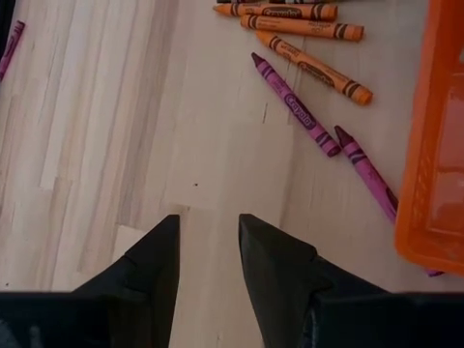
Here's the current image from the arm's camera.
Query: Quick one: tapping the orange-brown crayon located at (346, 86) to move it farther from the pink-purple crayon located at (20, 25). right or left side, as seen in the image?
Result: left
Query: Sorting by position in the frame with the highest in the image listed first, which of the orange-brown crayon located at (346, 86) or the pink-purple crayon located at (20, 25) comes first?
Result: the pink-purple crayon
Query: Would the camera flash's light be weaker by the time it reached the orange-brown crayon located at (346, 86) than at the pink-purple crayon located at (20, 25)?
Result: no
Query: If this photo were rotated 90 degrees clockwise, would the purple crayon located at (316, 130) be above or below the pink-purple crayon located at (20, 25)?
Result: below
